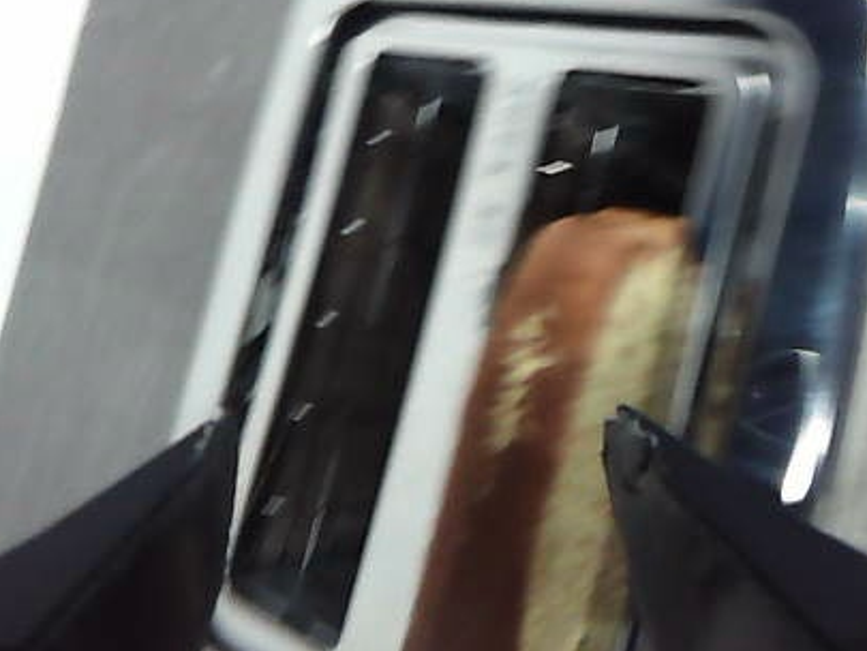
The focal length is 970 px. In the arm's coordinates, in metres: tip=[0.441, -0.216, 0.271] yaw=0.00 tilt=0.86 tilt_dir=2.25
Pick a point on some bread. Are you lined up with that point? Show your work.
Bread: pixel (570, 461)
Going straight down, the gripper lands at: (501, 449)
Gap right in the image ≈ 0.008 m
Gap up in the image ≈ -0.002 m
Image right, in the arm's axes = (cos(yaw), sin(yaw)) = (cos(0.00), sin(0.00)) = (1.000, 0.000)
Image up, in the arm's axes = (-sin(yaw), cos(yaw)) = (0.000, 1.000)
Move = gap right × image right + gap up × image up = 0.008 × (1.000, 0.000) + (-0.002) × (0.000, 1.000) = (0.008, -0.002) m
Goal = tip + move = (0.441, -0.216) + (0.008, -0.002) = (0.449, -0.218) m
Length of the move = √(0.008² + (-0.002)²) = 0.008 m
Lined up (within 0.02 m)? 0.008 < 0.02, so yes
